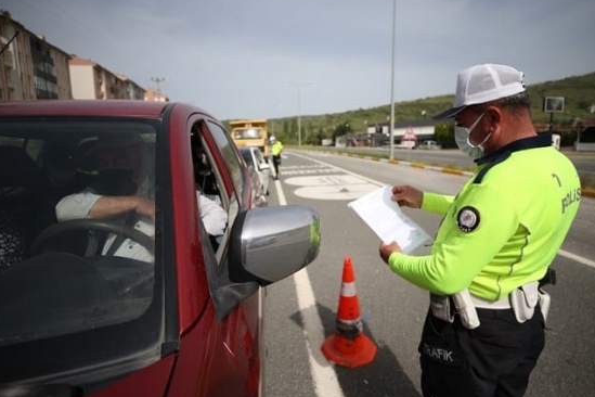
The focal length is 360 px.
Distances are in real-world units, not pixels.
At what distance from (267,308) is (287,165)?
2048 centimetres

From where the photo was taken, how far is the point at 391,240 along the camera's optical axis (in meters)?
1.76

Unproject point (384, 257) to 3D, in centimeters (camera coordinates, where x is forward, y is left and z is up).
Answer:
(165, -41, -28)

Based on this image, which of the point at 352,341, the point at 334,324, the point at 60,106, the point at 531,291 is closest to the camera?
the point at 531,291

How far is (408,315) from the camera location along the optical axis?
10.9 ft

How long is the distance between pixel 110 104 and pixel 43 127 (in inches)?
13.6

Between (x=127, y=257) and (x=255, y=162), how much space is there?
7.13 metres

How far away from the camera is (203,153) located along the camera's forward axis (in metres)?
2.87

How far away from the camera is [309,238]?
1.34m

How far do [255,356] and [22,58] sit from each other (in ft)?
178

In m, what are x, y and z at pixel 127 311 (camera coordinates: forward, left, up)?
(1.02, 0.48, -0.32)

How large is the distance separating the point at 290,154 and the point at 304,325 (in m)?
40.1

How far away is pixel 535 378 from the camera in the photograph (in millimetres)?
2432

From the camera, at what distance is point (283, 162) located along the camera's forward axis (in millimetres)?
27591

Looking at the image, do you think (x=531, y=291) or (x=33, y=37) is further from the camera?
(x=33, y=37)

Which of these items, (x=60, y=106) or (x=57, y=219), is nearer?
(x=57, y=219)

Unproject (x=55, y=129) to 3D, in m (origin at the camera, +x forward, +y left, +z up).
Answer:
(1.48, 0.98, 0.28)

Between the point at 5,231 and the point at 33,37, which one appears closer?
the point at 5,231

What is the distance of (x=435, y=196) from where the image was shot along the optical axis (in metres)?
2.12

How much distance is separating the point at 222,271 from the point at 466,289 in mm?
950

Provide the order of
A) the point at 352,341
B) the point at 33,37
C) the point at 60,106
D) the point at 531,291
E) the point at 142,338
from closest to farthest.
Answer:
the point at 142,338 → the point at 531,291 → the point at 60,106 → the point at 352,341 → the point at 33,37

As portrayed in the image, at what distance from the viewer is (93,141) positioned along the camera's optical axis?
1446 mm

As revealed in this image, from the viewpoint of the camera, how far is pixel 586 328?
3.01 meters
